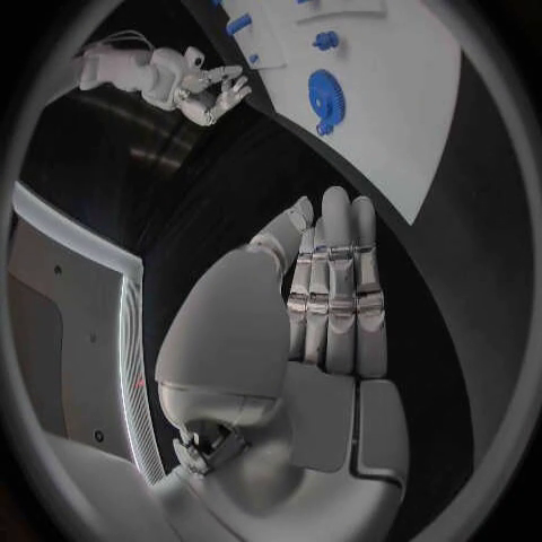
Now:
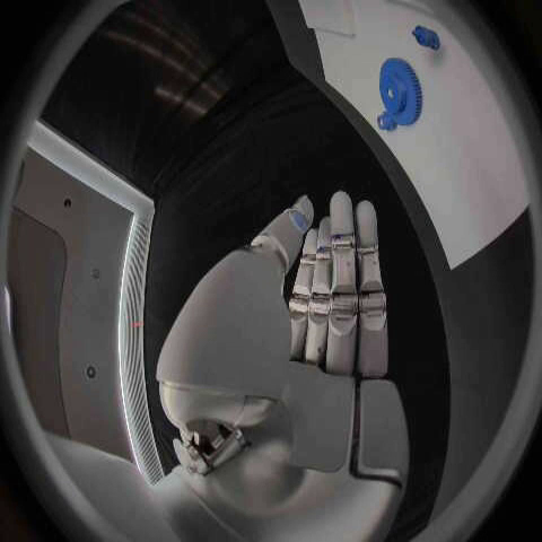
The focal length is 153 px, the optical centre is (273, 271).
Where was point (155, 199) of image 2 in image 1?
[142, 257]
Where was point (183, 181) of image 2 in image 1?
[167, 234]
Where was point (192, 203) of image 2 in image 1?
[178, 254]
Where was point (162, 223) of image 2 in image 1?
[151, 278]
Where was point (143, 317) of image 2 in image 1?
[144, 376]
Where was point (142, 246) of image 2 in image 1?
[135, 304]
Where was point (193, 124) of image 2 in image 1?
[170, 178]
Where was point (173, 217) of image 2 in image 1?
[161, 271]
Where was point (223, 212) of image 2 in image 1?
[207, 256]
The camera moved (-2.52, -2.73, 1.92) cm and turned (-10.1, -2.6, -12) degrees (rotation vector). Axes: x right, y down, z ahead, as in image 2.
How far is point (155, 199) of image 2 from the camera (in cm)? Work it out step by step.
Same point in image 1: (142, 257)
Lens distortion: too large to triangulate
Depth by eye ≈ 143.8 cm
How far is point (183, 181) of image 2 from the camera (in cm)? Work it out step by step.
Same point in image 1: (167, 234)
Lens distortion: too large to triangulate
Depth by eye ≈ 119.4 cm
